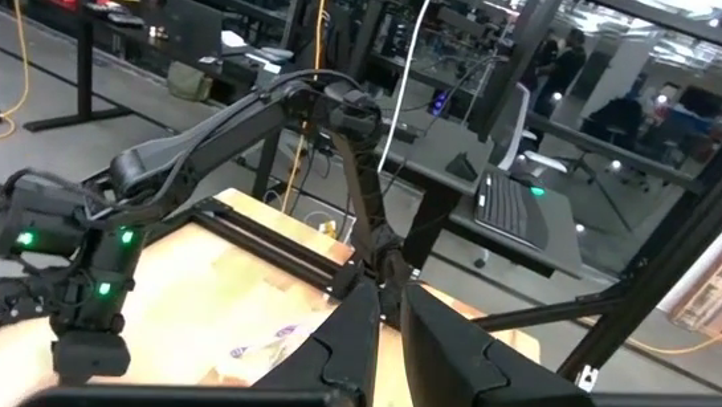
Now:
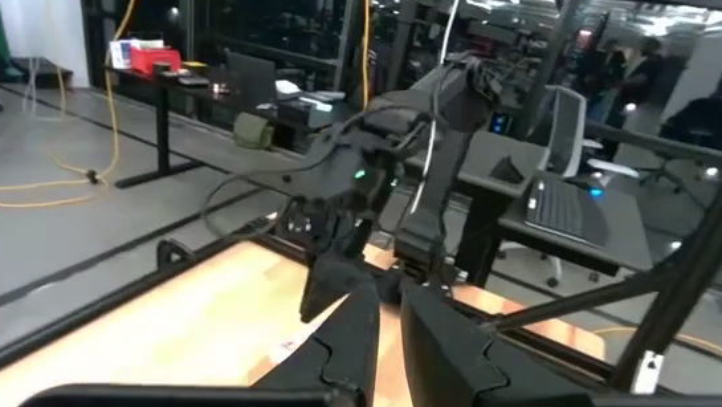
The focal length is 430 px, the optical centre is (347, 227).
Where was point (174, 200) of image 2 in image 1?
[96, 151]
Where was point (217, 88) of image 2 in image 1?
[154, 31]
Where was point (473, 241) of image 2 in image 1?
[422, 234]
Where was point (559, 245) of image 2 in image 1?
[506, 247]
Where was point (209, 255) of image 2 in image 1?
[156, 239]
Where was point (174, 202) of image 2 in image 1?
[96, 152]
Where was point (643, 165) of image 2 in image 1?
[564, 154]
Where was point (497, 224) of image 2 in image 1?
[447, 219]
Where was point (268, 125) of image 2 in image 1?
[206, 76]
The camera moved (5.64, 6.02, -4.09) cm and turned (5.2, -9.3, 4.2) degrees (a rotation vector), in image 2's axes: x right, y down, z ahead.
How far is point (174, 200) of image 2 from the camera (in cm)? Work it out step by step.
In image 1: (96, 151)
Lens distortion: small
Without the rotation = (96, 151) rotated by (-5.2, 9.3, -4.2) degrees = (181, 209)
Disparity in y = 209 − 200 = 9 px, too small to triangulate
Depth ≈ 297.5 cm
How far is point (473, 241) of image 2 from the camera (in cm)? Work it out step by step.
In image 1: (422, 234)
Lens distortion: small
Without the rotation = (422, 234) rotated by (-5.2, 9.3, -4.2) degrees = (499, 266)
Disparity in x = 499 − 473 = 26 px
Pixels from centre = 499 − 347 = 152 px
Depth = (focal length × move right − pixels from centre × move ahead) / disparity = (430 × 5.64 − 152 × (-4.09)) / 26 = (2425.2 − (-621.68)) / 26 = 3046.88 / 26 = 117.2 cm
